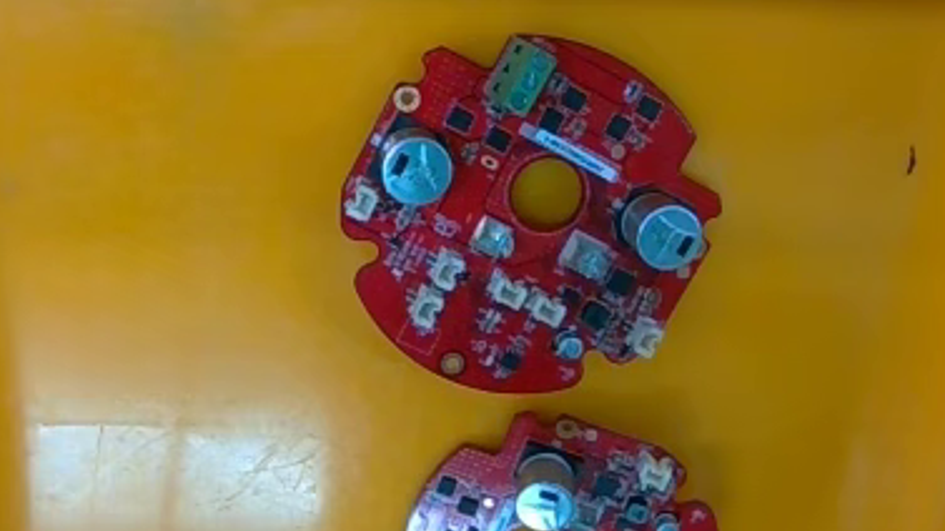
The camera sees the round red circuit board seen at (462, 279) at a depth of 24.6 centimeters.
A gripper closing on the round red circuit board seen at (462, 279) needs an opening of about 8.9 centimeters.
